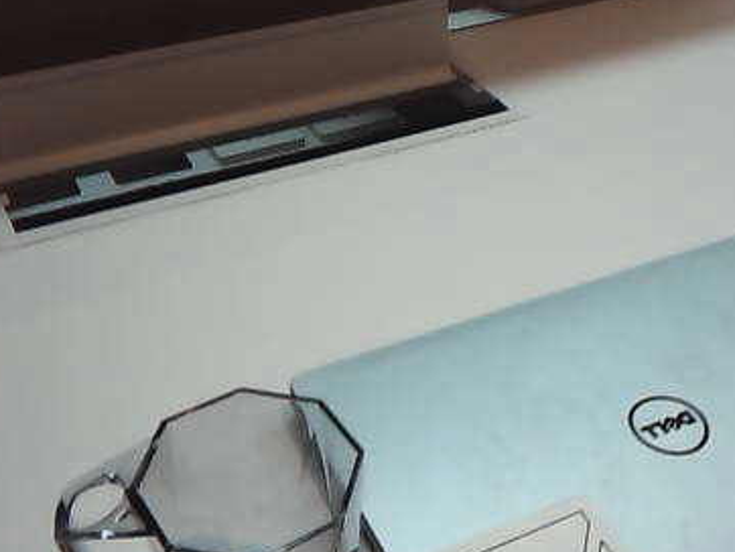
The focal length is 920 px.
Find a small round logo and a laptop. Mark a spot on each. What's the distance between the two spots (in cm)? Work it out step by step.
Small round logo: at (671, 427), depth ≈ 46.1 cm
Laptop: at (638, 473), depth ≈ 43.8 cm
Offset across the image ≈ 3.0 cm
Depth offset = 46.1 - 43.8 = 2.3 cm
Total distance = sqrt(offset across the image^2 + depth offset^2) = sqrt(3.0^2 + 2.3^2) = 3.8 cm
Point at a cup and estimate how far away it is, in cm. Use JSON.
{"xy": [242, 494], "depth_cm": 37.9}
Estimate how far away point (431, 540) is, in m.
0.405
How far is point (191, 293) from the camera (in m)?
0.552
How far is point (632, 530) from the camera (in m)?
0.415
